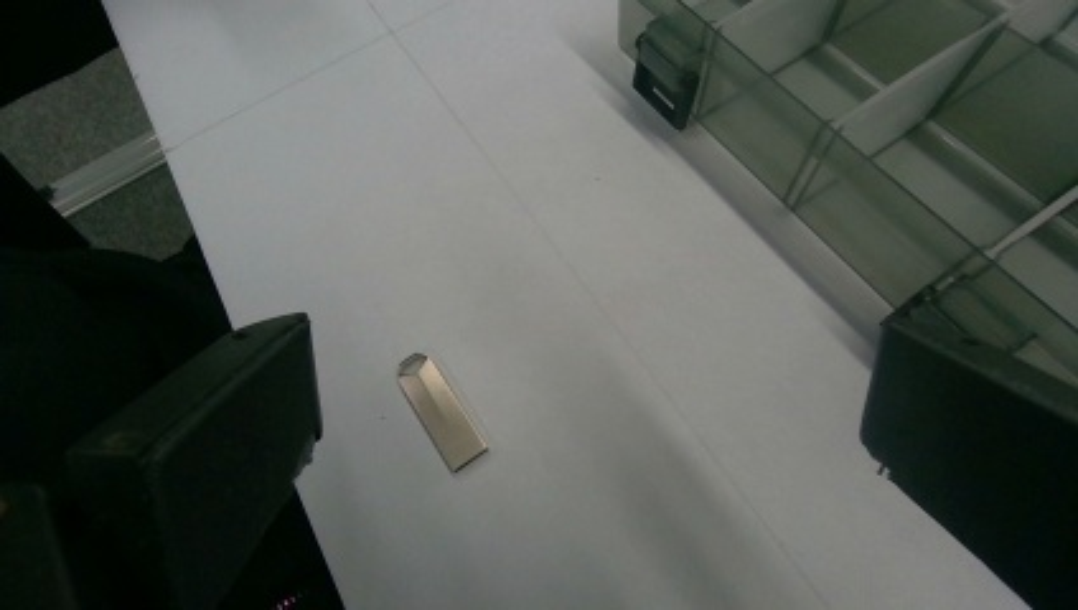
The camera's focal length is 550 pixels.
The clip at (441,413) is at a depth of 17cm.
End to end, the clip at (441,413) spans about 4cm.
